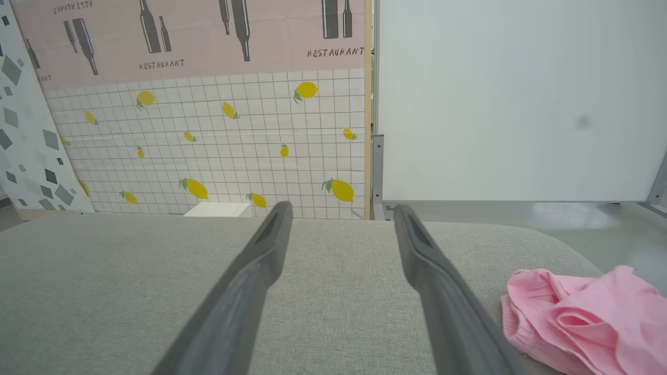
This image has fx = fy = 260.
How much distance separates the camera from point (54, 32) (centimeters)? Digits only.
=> 84.5
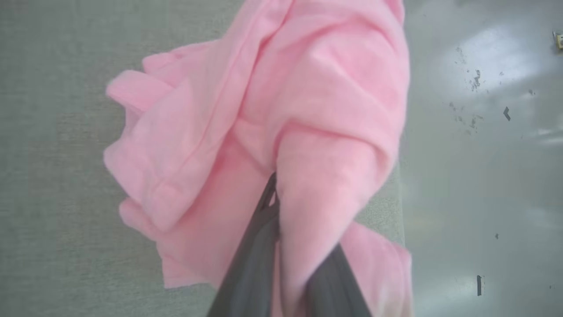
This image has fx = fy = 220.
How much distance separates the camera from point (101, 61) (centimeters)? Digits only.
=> 15.5
